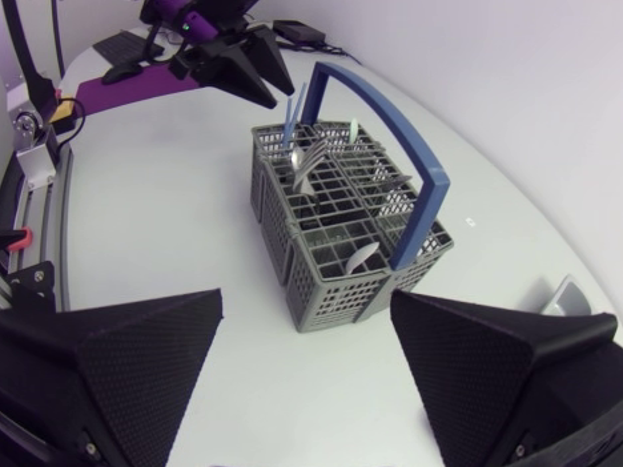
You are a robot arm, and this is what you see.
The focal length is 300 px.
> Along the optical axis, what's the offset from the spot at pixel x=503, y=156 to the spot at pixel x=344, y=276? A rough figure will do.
approx. -400mm
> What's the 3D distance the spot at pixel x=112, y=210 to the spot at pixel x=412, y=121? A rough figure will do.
approx. 685mm
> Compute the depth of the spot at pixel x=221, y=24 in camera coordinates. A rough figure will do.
approx. 251mm
